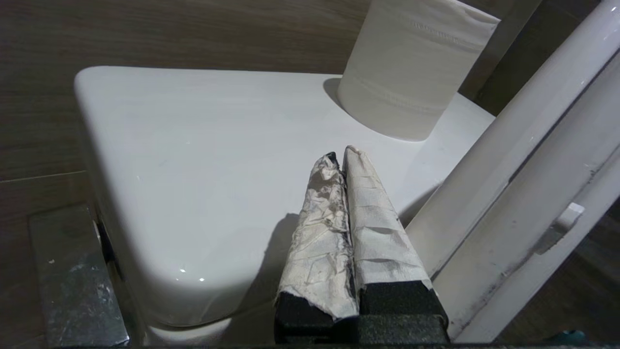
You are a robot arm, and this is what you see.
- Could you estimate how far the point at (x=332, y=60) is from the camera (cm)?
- ~57.3cm
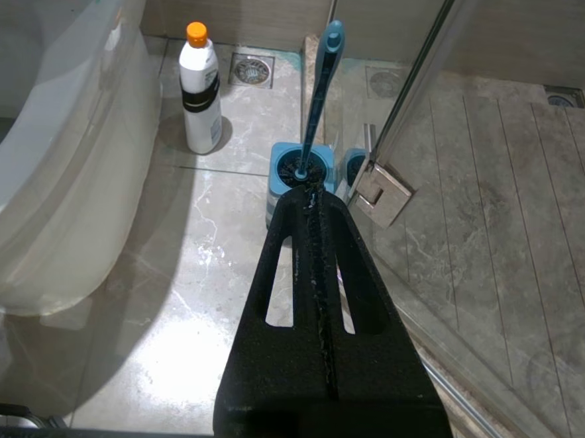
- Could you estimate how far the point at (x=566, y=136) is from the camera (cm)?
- ~35.5cm
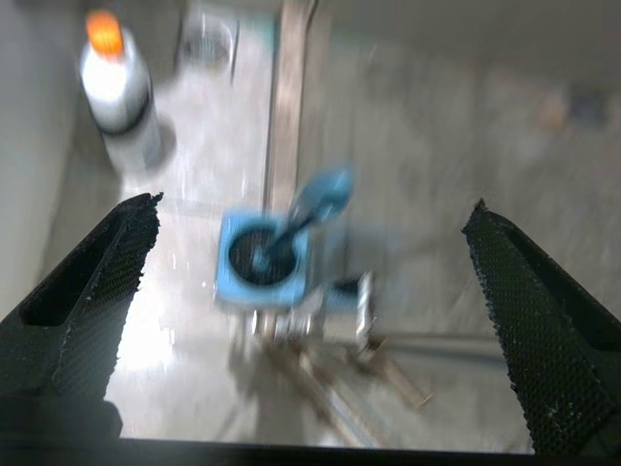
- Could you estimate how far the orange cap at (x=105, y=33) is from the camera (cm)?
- ~37.9cm
